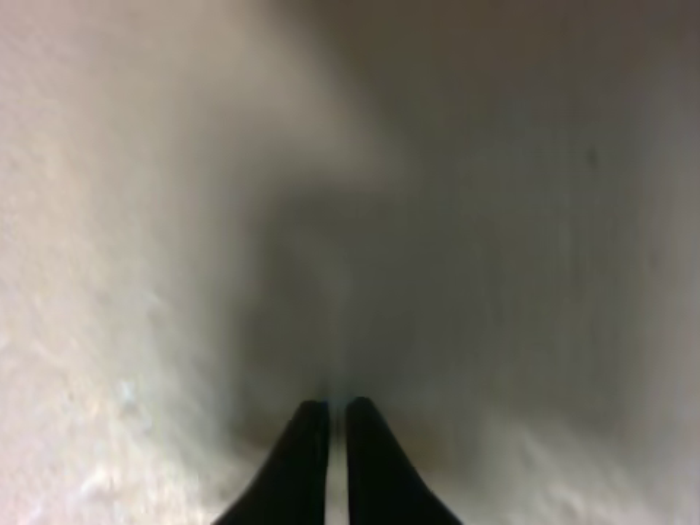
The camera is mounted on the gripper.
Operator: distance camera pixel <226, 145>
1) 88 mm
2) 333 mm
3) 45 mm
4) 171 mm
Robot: 1
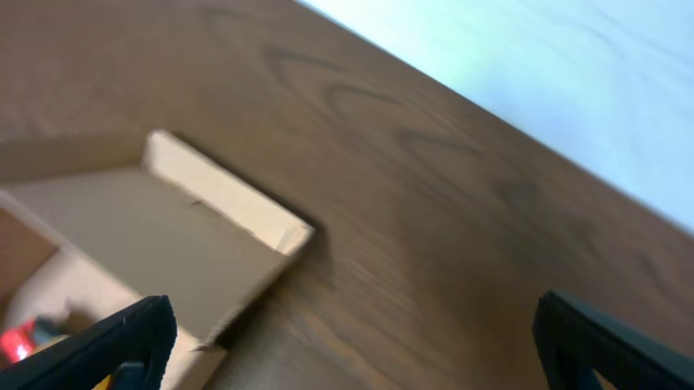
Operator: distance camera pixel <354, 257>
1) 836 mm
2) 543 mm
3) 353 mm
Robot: 3
